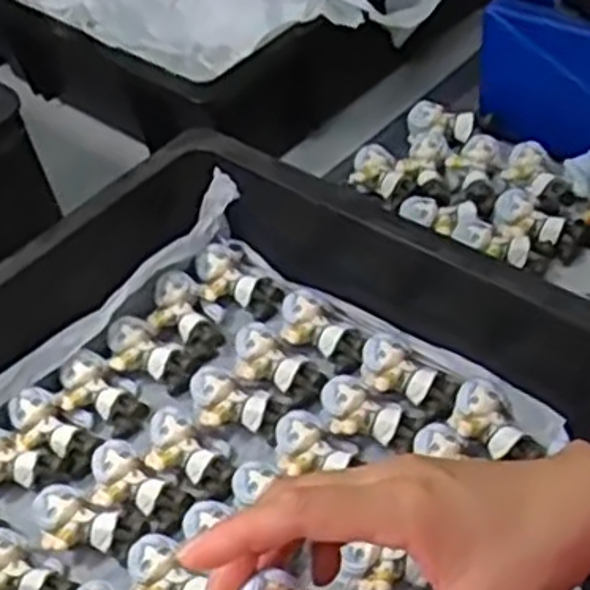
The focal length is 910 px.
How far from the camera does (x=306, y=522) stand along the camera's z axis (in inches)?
11.82

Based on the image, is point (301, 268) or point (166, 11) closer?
point (301, 268)

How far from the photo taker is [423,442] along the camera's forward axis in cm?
46.6

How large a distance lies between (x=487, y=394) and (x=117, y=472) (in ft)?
0.66

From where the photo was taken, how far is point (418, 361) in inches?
19.93

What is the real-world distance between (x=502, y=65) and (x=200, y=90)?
0.635ft

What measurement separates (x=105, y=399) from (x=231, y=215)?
0.14 metres

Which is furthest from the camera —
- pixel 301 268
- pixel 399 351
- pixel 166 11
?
pixel 166 11

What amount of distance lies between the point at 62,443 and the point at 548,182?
332mm

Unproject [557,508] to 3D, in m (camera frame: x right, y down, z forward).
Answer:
(0.091, 0.074, 0.306)

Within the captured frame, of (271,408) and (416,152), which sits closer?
(271,408)

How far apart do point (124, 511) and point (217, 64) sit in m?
0.30

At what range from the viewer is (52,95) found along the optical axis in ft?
2.53

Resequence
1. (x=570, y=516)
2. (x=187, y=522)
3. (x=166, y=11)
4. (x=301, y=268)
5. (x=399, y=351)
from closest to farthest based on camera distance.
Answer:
(x=570, y=516)
(x=187, y=522)
(x=399, y=351)
(x=301, y=268)
(x=166, y=11)

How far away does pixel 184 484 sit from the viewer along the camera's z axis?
491 millimetres

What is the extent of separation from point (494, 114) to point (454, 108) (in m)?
0.04

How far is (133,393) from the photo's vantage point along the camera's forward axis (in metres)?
0.55

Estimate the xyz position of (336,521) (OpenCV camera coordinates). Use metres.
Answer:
(0.014, 0.076, 0.300)

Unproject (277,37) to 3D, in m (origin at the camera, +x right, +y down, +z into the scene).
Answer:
(-0.010, -0.163, 0.626)

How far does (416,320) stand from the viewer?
523mm

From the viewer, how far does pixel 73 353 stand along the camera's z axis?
540mm

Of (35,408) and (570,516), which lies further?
(35,408)

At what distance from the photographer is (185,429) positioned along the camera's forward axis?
1.644 feet
